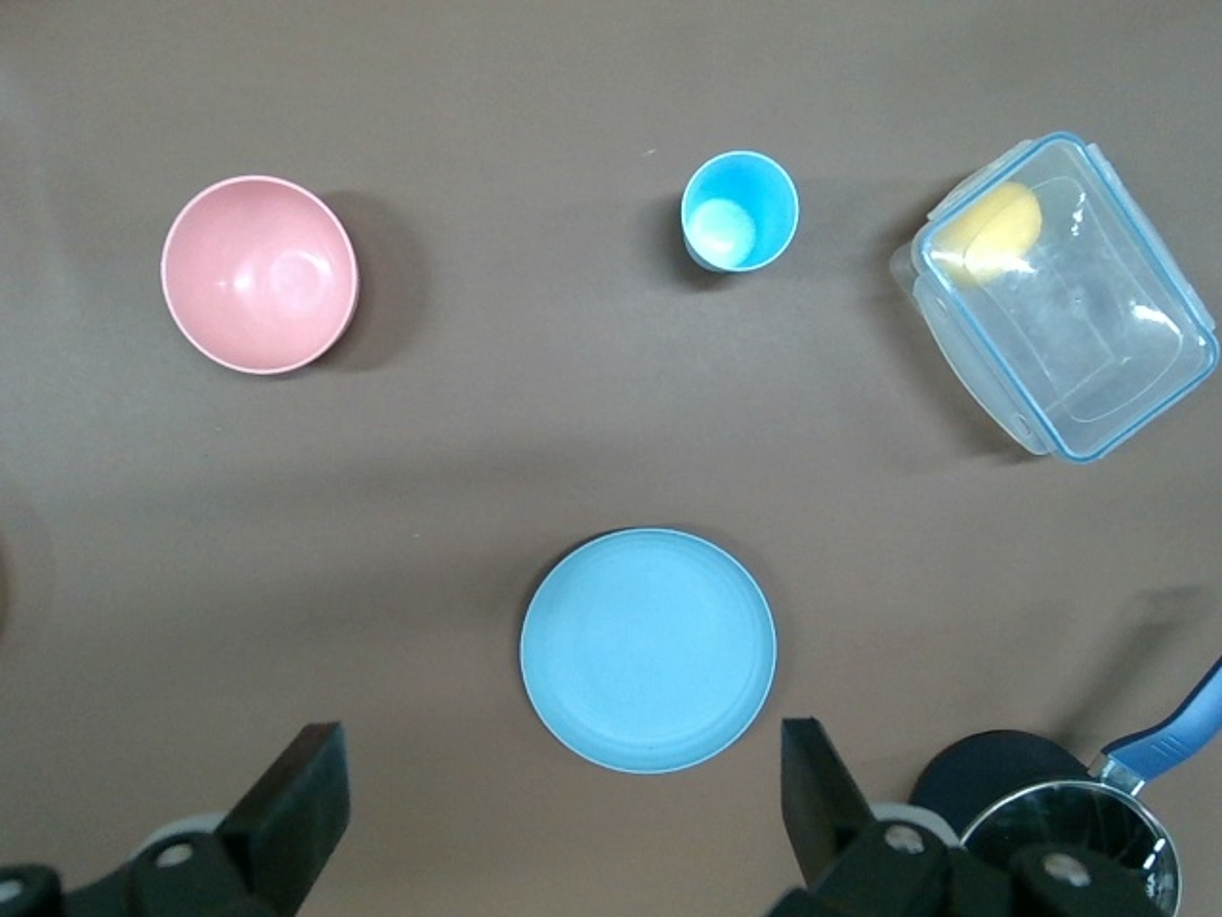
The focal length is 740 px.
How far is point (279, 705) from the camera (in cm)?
60.1
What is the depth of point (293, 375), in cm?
57.2
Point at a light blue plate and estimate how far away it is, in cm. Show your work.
Pixel: (650, 650)
Opposite edges: (520, 651), (776, 651)
Size in pixels = 776 - 520 = 256 px
Physical size ~ 20.5 cm
Depth = focal length * physical size / size in pixels = 740 * 20.5 / 256 = 59.3 cm
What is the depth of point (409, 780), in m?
0.608
